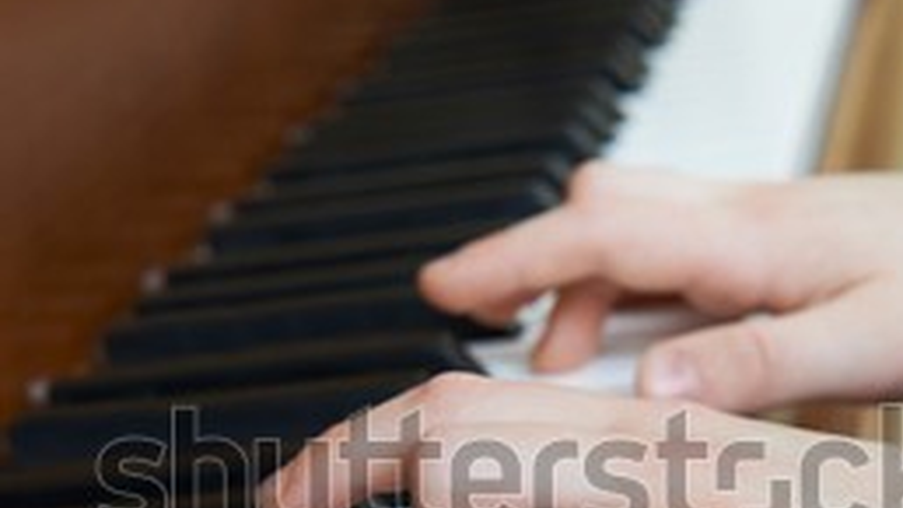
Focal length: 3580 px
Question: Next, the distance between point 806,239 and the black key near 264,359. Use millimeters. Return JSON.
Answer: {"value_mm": 113}

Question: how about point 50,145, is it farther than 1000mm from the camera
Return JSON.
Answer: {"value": false}

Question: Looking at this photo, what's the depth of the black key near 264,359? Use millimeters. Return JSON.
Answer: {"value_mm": 726}

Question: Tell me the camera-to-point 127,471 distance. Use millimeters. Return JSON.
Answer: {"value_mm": 678}

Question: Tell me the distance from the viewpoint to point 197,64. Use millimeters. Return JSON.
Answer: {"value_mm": 877}

